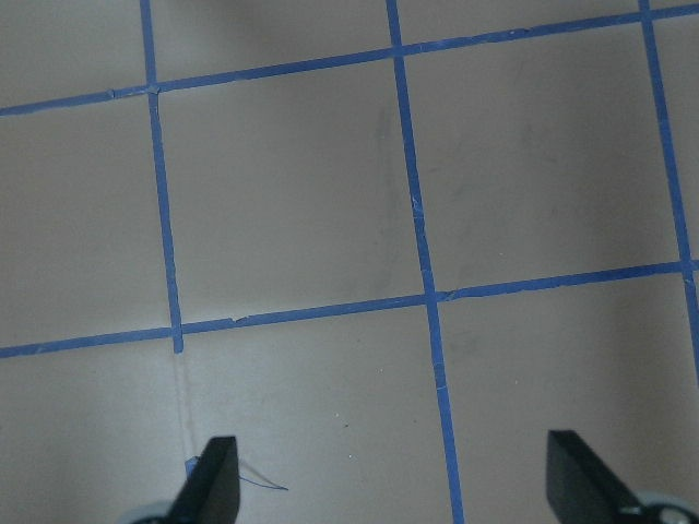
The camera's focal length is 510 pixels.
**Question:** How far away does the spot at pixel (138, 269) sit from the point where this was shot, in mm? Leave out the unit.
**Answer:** 494

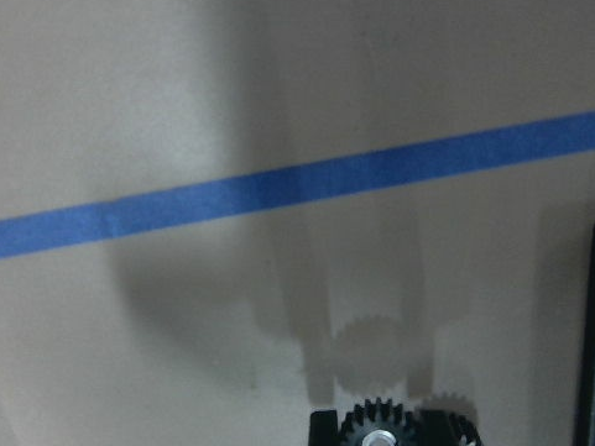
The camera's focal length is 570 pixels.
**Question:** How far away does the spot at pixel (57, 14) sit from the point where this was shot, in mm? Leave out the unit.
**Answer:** 133

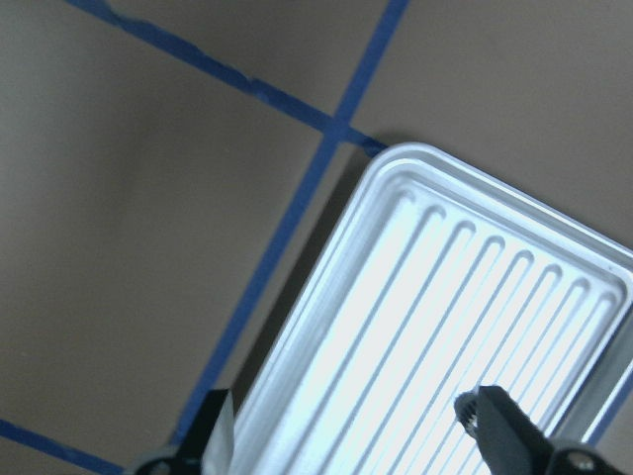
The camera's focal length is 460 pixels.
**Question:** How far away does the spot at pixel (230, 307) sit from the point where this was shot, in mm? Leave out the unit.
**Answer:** 263

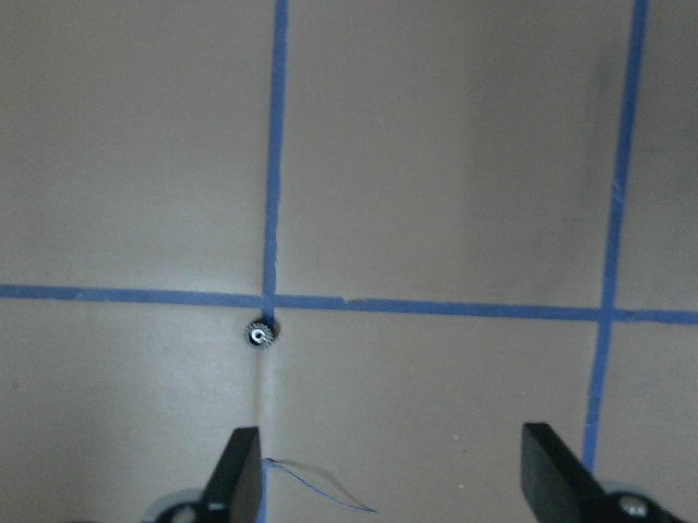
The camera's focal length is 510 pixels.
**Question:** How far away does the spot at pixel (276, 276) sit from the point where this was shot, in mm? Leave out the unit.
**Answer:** 368

